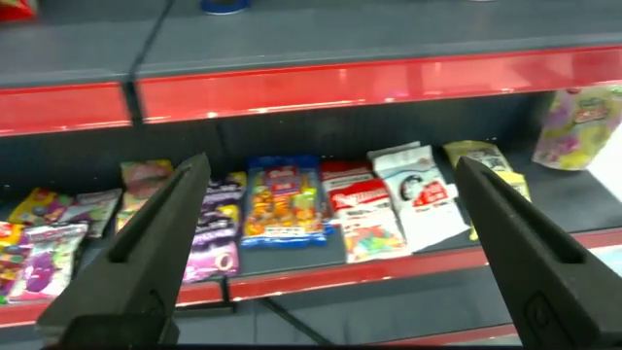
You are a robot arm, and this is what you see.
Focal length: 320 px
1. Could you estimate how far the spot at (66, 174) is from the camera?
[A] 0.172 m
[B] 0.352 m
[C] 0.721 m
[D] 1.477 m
C
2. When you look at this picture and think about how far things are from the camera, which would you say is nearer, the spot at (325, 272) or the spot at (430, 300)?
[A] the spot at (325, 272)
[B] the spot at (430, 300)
A
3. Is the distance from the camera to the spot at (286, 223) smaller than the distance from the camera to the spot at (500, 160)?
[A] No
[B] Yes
B
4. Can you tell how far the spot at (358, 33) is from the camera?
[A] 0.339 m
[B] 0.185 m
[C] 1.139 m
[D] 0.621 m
A
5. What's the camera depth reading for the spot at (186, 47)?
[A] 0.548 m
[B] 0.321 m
B
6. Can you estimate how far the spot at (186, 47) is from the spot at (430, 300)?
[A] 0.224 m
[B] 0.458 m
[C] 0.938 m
C
